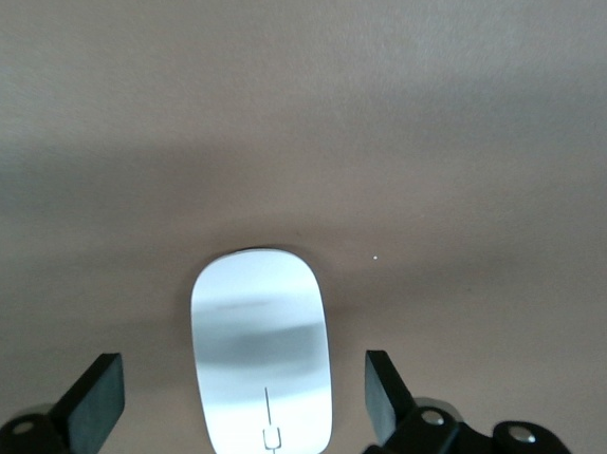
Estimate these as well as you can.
Measured along the approach axis, the fingertips are short of the mouse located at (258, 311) by 0.021 meters.
Viewed through the wrist-mounted camera, the mouse is displaced vertically from the gripper's boresight by 0.012 meters up.
Seen from the wrist camera, the mouse is offset from the fingertips by 0.004 meters to the right.
